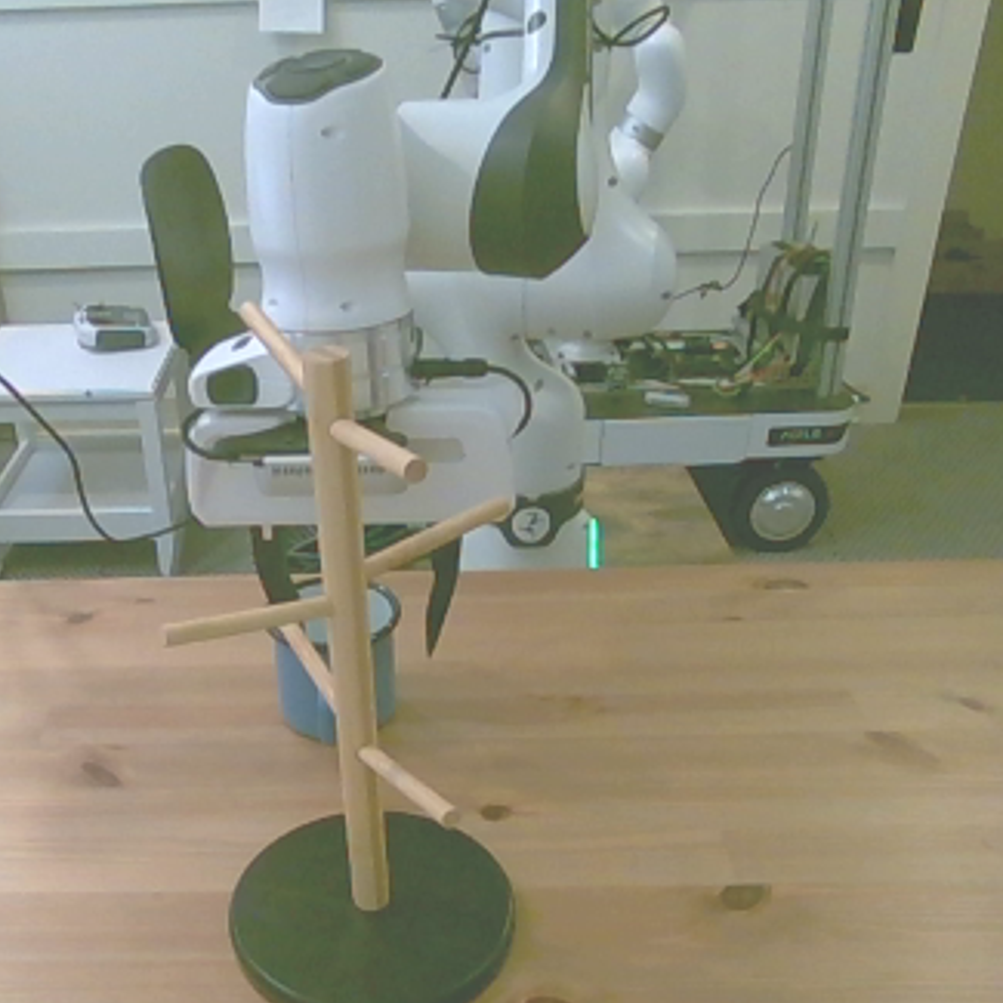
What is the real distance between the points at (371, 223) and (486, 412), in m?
0.125
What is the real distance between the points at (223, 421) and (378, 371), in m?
0.098
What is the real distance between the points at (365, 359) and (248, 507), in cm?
12.8
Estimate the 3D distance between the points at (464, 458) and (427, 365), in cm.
5.7
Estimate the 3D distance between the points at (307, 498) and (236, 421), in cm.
6.5
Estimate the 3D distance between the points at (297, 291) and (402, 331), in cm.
6.4
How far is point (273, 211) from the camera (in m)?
0.624
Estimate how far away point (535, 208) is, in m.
0.655
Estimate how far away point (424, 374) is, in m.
0.691
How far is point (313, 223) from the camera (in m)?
0.618
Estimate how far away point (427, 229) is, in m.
0.683
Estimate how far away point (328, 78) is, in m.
0.598
